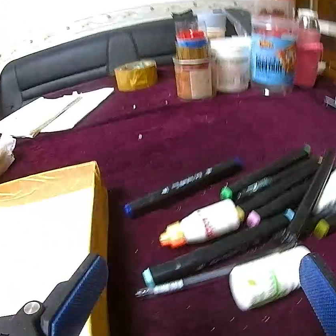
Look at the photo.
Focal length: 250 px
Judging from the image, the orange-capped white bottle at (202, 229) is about 3.0in long.
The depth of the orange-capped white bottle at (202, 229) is 8.2in.
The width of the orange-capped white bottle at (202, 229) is 1.1in.
